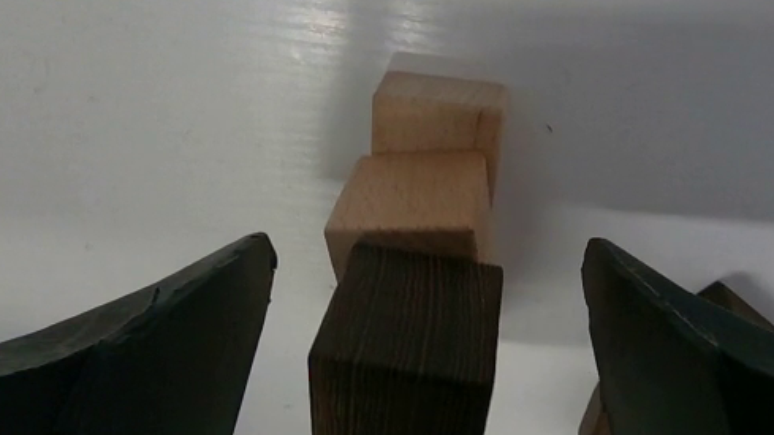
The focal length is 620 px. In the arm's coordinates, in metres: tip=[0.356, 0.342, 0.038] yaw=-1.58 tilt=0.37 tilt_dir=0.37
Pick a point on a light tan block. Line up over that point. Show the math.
Light tan block: pixel (409, 201)
Where the gripper would land: (425, 253)
Gap right in the picture ≈ 0.000 m
Gap up in the picture ≈ 0.023 m
Picture right, in the arm's axes = (cos(yaw), sin(yaw)) = (cos(-1.58), sin(-1.58)) = (-0.009, -1.000)
Picture up, in the arm's axes = (-sin(yaw), cos(yaw)) = (1.000, -0.009)
Move = gap right * picture right + gap up * picture up = 0.000 * (-0.009, -1.000) + 0.023 * (1.000, -0.009) = (0.023, 0.000) m
Goal = tip + move = (0.356, 0.342) + (0.023, 0.000) = (0.379, 0.342) m
Length of the move = sqrt(0.023^2 + 0.000^2) = 0.023 m
Lined up before moving (within 0.02 m)? 0.023 >= 0.02, so no
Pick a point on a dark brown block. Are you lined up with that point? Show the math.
Dark brown block: pixel (595, 431)
Where the gripper would land: (425, 253)
Gap right in the picture ≈ 0.050 m
Gap up in the picture ≈ -0.076 m
Picture right, in the arm's axes = (cos(yaw), sin(yaw)) = (cos(-1.58), sin(-1.58)) = (-0.009, -1.000)
Picture up, in the arm's axes = (-sin(yaw), cos(yaw)) = (1.000, -0.009)
Move = gap right * picture right + gap up * picture up = 0.050 * (-0.009, -1.000) + (-0.076) * (1.000, -0.009) = (-0.076, -0.049) m
Goal = tip + move = (0.356, 0.342) + (-0.076, -0.049) = (0.280, 0.293) m
Length of the move = sqrt((-0.076)^2 + (-0.049)^2) = 0.090 m
Lined up (within 0.02 m)? 0.090 >= 0.02, so no
